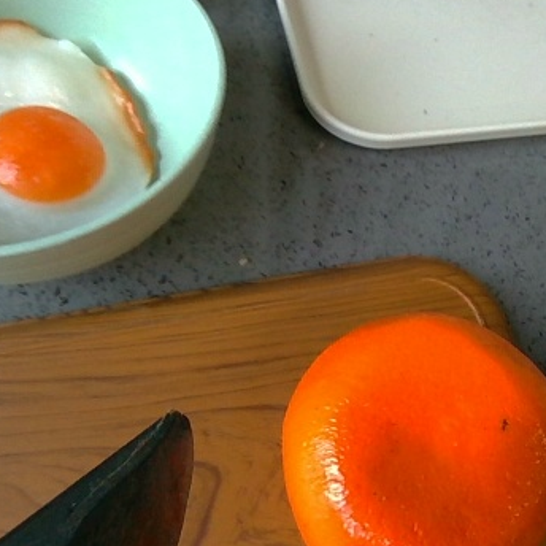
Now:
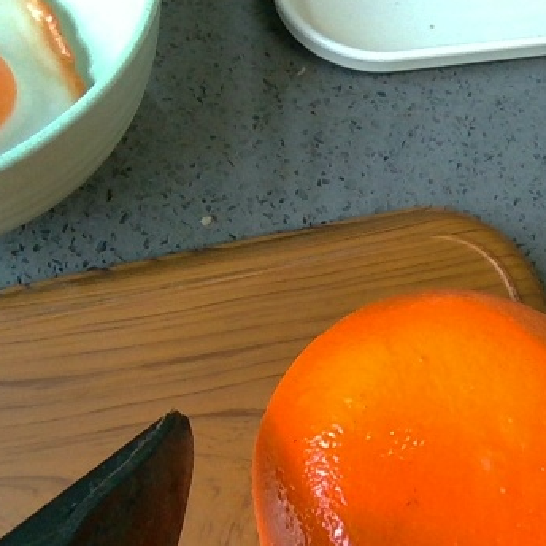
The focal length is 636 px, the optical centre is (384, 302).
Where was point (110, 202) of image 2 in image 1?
[169, 245]
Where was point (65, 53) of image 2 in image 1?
[140, 130]
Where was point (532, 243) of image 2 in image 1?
[501, 286]
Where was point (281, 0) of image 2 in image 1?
[306, 90]
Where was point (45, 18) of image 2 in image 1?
[125, 103]
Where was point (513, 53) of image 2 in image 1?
[490, 134]
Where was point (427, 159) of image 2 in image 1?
[419, 218]
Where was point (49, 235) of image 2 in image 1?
[122, 270]
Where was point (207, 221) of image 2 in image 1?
[244, 262]
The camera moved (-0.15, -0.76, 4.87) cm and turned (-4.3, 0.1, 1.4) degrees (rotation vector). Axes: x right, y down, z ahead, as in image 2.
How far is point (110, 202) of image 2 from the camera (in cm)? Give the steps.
In image 1: (169, 245)
Lens distortion: small
Corrected for the turn = (169, 245) rotated by (4.3, -0.1, -1.4) degrees = (164, 202)
Parallax in x = 164 - 110 = 54 px
Pixels from centre = 164 - 384 = -220 px
Depth = (focal length * move right - pixels from centre * move ahead) / parallax = (636 * (-0.15) - (-220) * 4.87) / 54 = (-95.4 - (-1071.4)) / 54 = 976 / 54 = 18.1 cm
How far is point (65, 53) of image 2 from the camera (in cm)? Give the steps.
In image 1: (140, 130)
Lens distortion: small
Corrected for the turn = (140, 130) rotated by (4.3, -0.1, -1.4) degrees = (128, 84)
Parallax in x = 128 - 65 = 63 px
Pixels from centre = 128 - 384 = -256 px
Depth = (focal length * move right - pixels from centre * move ahead) / parallax = (636 * (-0.15) - (-256) * 4.87) / 63 = (-95.4 - (-1246.72)) / 63 = 1151.32 / 63 = 18.3 cm
